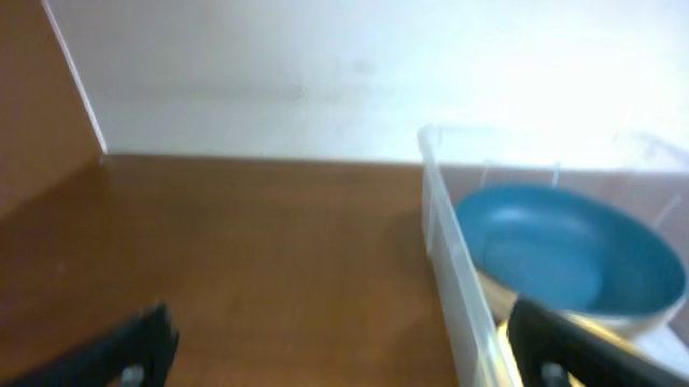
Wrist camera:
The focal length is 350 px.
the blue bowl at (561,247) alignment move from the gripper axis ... Right by 24.7 centimeters and down by 15.8 centimeters.
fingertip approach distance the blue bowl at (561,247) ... 26.0 centimeters.
